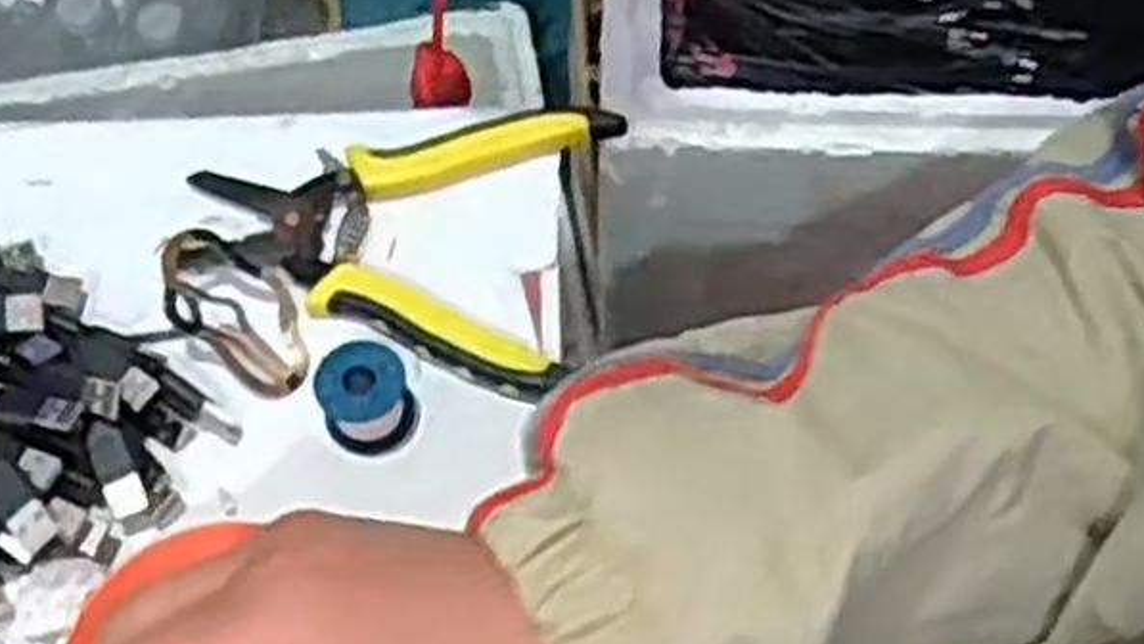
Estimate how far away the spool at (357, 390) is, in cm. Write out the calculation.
Edge pixels: (365, 338), (365, 456)
Real size ≈ 3.9 cm
Apparent size = 456 - 338 = 118 px
Focal length ≈ 1530 px
Depth = focal length · real size / apparent size = 1530 · 3.9 / 118 = 50.6 cm
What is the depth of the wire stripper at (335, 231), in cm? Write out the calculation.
Edge pixels: (167, 317), (623, 122)
Real size ≈ 18.0 cm
Apparent size = √((623 - 167)² + (317 - 122)²) = 496 px
Depth = focal length · real size / apparent size = 1530 · 18.0 / 496 = 55.5 cm
